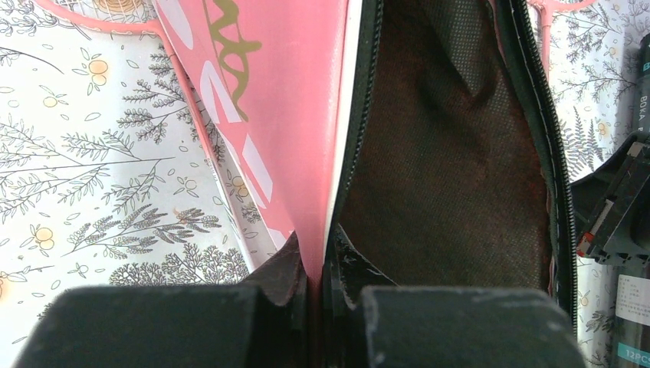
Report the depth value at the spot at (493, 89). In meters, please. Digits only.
0.141

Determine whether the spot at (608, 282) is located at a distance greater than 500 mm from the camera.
Nope

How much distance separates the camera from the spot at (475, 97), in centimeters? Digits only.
14.8

